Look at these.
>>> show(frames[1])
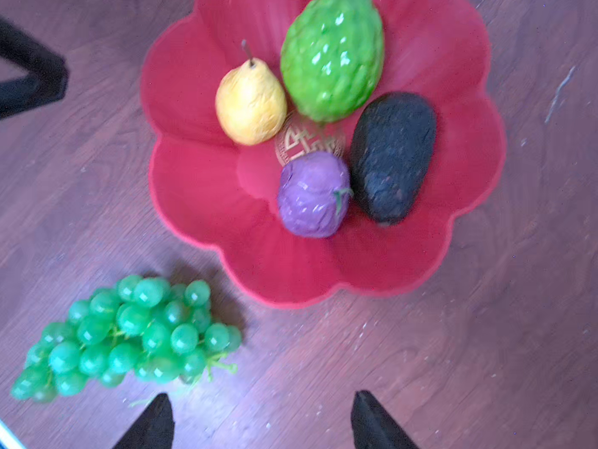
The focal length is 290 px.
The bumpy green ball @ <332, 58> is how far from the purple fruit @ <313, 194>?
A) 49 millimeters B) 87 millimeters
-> B)
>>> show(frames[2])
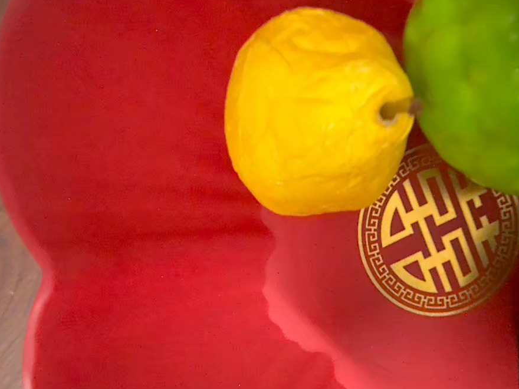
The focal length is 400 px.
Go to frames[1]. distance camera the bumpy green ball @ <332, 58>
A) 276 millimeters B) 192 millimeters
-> B)
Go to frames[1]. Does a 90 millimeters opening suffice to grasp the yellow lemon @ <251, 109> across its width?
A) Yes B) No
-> A)
